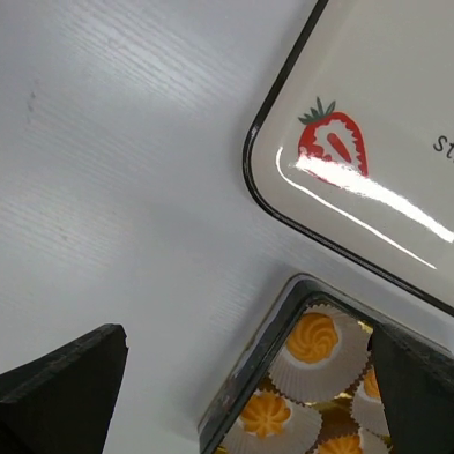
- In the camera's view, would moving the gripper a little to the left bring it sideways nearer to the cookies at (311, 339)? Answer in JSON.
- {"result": "no"}
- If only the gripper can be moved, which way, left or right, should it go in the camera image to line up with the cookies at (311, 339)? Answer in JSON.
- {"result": "right"}
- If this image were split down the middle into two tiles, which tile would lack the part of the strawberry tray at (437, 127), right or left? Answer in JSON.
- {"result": "left"}
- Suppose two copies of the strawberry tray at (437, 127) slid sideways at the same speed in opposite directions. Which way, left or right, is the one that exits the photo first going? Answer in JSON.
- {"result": "right"}
